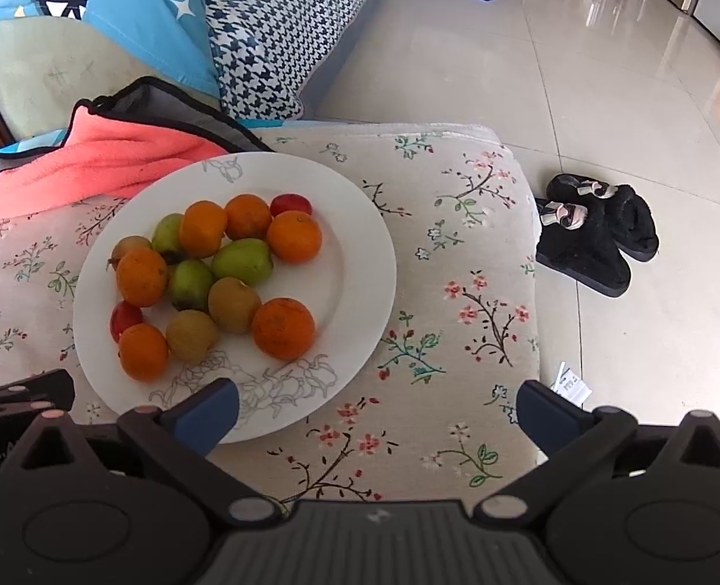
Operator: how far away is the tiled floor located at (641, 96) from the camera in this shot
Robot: About 98.1 centimetres from the camera.
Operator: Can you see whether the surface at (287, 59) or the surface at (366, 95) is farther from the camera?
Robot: It would be the surface at (366, 95).
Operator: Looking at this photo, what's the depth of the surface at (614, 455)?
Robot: Estimated at 6.8 centimetres.
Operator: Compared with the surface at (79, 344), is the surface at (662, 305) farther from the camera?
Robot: Yep.
